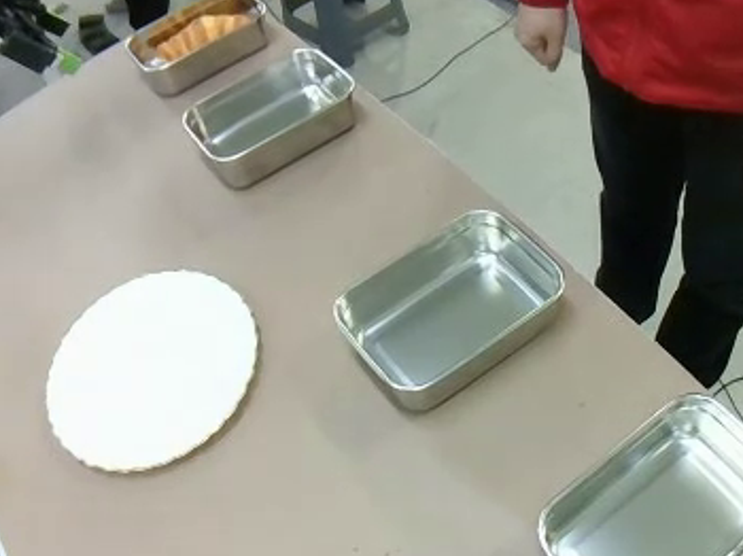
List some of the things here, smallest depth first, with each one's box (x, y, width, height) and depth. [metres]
- rectangular metal tray: [333, 210, 232, 202]; 0.706 m
- round white board: [47, 272, 212, 201]; 0.710 m
- rectangular metal tray: [183, 49, 172, 140]; 0.880 m
- bread: [151, 15, 99, 47]; 0.966 m

